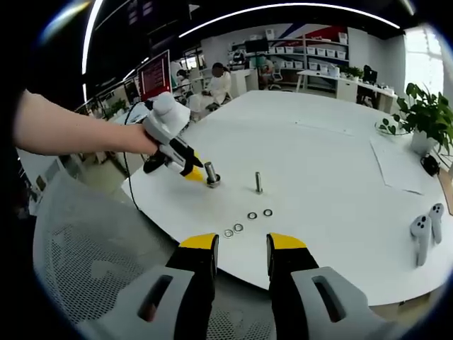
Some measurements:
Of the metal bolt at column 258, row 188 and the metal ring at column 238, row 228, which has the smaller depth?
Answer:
The metal ring
